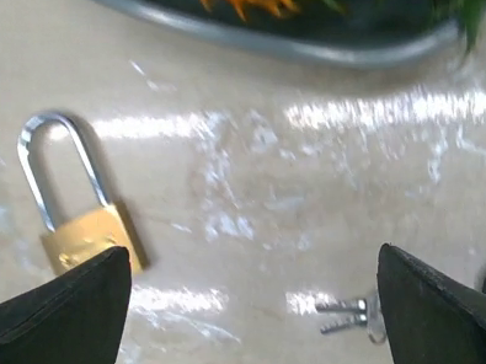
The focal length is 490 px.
Prompt: Quick one: left or right to line the gripper up with the brass padlock?
Response: left

Prompt: Which direction, right or left, would a robot push the dark tray located at (385, 36) to get it to the brass padlock?
Response: left

Prompt: Does the brass padlock need to move down or up in the image so that it reaches the dark tray located at (385, 36)?
Response: up

Prompt: If the camera-carrying gripper advances 7.1 cm, do the fingertips travel past the point even with the dark tray located at (385, 36)? Yes or no?
Response: no

